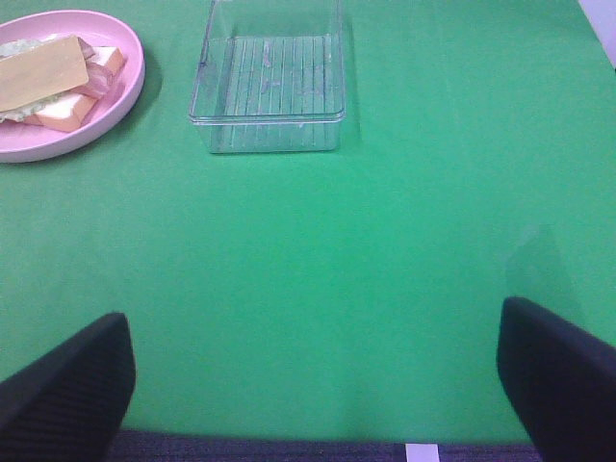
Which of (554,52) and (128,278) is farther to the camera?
(554,52)

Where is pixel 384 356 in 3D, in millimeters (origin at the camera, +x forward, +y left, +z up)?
(329, -52, -98)

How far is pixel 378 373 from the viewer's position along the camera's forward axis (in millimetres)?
322

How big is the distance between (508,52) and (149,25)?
395 mm

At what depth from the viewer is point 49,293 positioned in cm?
36.7

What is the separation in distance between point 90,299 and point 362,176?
0.778 ft

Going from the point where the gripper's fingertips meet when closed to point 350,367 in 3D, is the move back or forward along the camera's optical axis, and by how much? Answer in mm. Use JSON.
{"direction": "forward", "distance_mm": 205}

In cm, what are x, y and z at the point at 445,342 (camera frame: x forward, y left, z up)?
(33.3, -9.4, -8.9)

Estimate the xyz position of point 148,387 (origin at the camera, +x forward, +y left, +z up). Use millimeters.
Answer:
(324, 107, -117)

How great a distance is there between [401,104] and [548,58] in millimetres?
166

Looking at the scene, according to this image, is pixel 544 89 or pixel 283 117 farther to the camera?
pixel 544 89

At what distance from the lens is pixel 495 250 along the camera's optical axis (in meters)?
0.37

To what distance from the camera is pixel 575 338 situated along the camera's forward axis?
94 mm

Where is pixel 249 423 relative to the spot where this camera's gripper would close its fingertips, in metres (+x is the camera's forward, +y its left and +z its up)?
(0.188, 0.037, -0.103)

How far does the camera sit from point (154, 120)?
1.529 ft

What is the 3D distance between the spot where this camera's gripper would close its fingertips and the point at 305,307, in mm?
234

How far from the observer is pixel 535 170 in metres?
0.41

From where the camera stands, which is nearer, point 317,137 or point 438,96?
point 317,137

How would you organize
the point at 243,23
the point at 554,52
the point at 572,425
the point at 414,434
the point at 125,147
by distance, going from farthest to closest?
the point at 243,23 → the point at 554,52 → the point at 125,147 → the point at 414,434 → the point at 572,425

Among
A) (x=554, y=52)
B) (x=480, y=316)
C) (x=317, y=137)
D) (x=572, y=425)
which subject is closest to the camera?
(x=572, y=425)

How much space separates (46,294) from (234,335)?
5.87 inches

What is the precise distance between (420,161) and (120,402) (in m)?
0.36

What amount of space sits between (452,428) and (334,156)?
23.6 centimetres

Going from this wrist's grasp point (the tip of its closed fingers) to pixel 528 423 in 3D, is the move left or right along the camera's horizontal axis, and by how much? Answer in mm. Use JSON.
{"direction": "right", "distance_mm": 49}

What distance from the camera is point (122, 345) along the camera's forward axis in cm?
11.3

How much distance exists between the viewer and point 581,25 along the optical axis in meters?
0.52

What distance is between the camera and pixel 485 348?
32.9 centimetres
